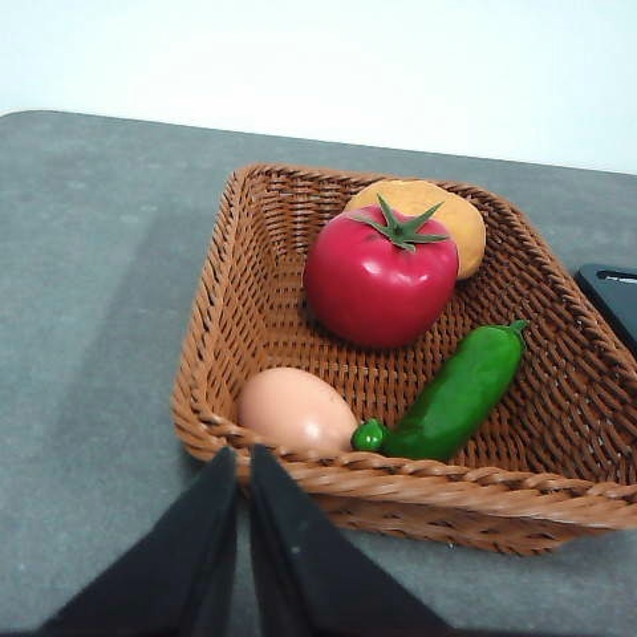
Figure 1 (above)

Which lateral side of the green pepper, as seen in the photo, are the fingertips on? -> left
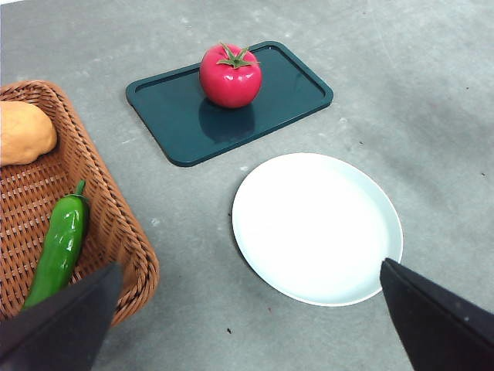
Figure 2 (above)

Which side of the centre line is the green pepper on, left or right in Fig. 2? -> left
